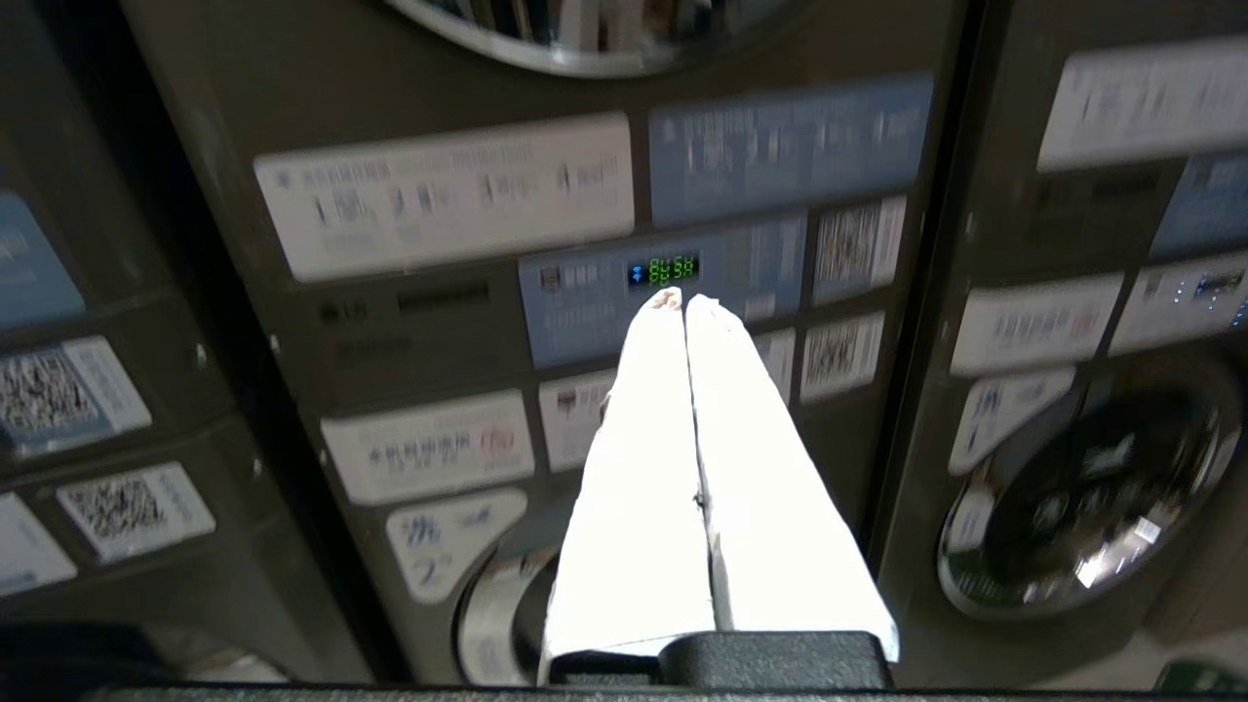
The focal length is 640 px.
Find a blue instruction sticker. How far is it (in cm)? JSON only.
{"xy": [1206, 213], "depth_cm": 70.9}
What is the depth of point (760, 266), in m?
0.621
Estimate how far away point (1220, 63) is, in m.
0.609
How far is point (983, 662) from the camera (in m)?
1.187
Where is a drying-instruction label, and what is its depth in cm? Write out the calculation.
Location: (409, 203)
Edges: (272, 220), (632, 176)
Size in the image = √((632 − 272)² + (220 − 176)²) = 363 px
Real size ≈ 28.3 cm
Distance = focal length × real size ÷ size in the image = 640 × 28.3 ÷ 363 = 49.9 cm
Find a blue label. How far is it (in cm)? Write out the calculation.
Location: (752, 154)
Edges: (785, 94), (800, 203)
Size in the image = √((800 − 785)² + (203 − 94)²) = 110 px
Real size ≈ 9.9 cm
Distance = focal length × real size ÷ size in the image = 640 × 9.9 ÷ 110 = 57.6 cm
